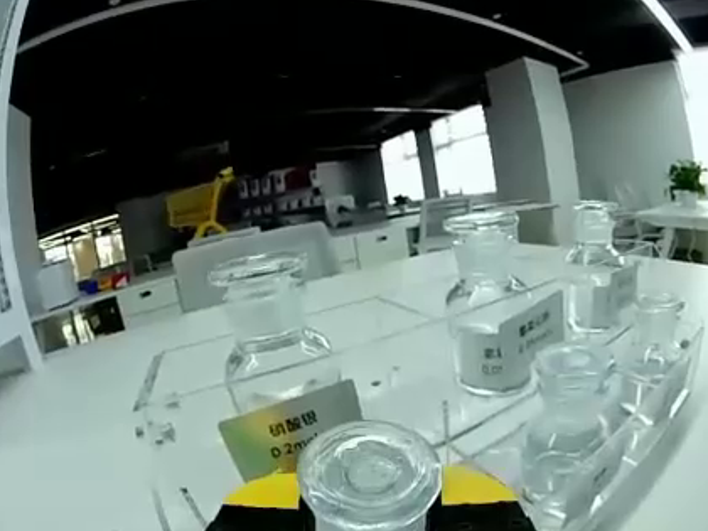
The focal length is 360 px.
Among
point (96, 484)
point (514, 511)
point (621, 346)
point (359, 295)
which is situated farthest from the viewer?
point (359, 295)

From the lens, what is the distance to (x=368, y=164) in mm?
5530

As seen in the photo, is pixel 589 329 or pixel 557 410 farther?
pixel 589 329

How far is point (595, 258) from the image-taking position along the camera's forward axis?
0.661ft

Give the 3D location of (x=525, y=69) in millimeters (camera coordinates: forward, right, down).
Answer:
(3479, 2010, -2418)

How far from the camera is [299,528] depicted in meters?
0.065

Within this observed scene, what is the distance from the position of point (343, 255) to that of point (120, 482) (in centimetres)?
220.7

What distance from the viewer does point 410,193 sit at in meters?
5.463

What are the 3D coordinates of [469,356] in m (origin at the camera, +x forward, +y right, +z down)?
(0.152, 0.052, 0.041)

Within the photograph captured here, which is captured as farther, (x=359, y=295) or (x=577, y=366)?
(x=359, y=295)

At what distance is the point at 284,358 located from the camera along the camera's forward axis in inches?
4.92

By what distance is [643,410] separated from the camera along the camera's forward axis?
13.8cm

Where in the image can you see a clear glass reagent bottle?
(370, 520)

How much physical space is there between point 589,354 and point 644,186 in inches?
203.20

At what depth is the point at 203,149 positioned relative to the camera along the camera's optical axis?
467.8cm

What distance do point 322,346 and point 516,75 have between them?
4.672 m

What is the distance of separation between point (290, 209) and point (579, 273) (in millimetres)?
5184

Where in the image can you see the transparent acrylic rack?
(182, 402)

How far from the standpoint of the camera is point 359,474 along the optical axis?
83 millimetres
